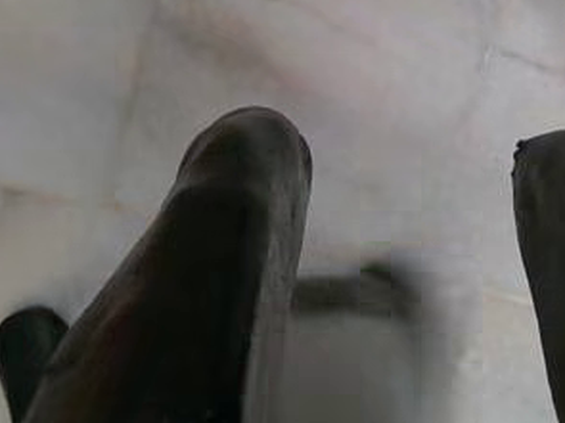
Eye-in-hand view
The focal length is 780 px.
1. I'm wondering how far the surface at (491,372) is from the surface at (458,119).
A: 11 cm B: 3 cm C: 21 cm D: 6 cm
C: 21 cm
2. I'd like the distance from the camera to the surface at (458,119).
A: 32 cm B: 64 cm
B: 64 cm
3. Please tell me the depth of the surface at (483,87) as seen from the camera.
A: 63 cm B: 119 cm C: 225 cm
A: 63 cm
4. Give me the range from the camera to the surface at (491,372).
A: 66 cm B: 94 cm
A: 66 cm
5. Looking at this photo, what's the depth of the surface at (148,102)?
A: 68 cm B: 37 cm
A: 68 cm
